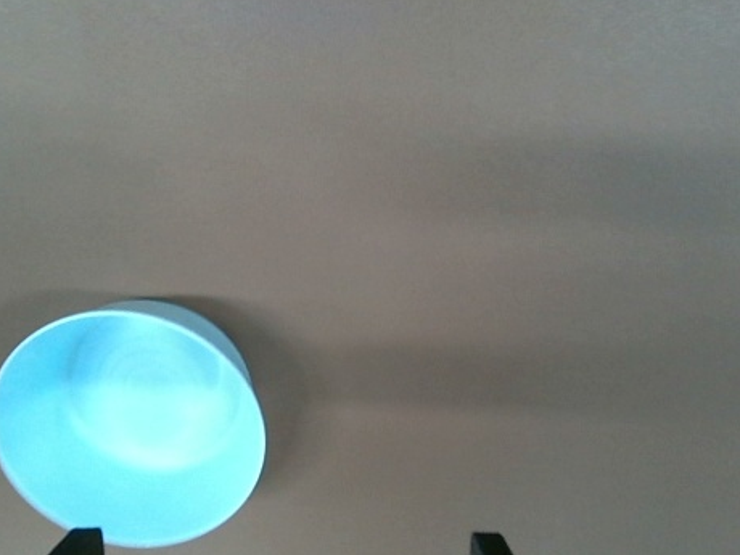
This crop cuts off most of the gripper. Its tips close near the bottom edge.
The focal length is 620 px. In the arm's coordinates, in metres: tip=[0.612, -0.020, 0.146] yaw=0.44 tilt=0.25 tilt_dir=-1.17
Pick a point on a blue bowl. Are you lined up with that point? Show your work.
Blue bowl: at (127, 430)
Spot straight below the gripper: (310, 334)
Gap right in the image ~ -0.095 m
Gap up in the image ~ -0.051 m
Image right, in the arm's axes = (cos(yaw), sin(yaw)) = (cos(0.44), sin(0.44)) = (0.905, 0.426)
Image up, in the arm's axes = (-sin(yaw), cos(yaw)) = (-0.426, 0.905)
Move = gap right * image right + gap up * image up = -0.095 * (0.905, 0.426) + (-0.051) * (-0.426, 0.905) = (-0.064, -0.087) m
Goal = tip + move = (0.612, -0.020) + (-0.064, -0.087) = (0.548, -0.107) m
Length of the move = sqrt((-0.064)**2 + (-0.087)**2) = 0.108 m
Lined up (within 0.02 m)? 0.108 >= 0.02, so no
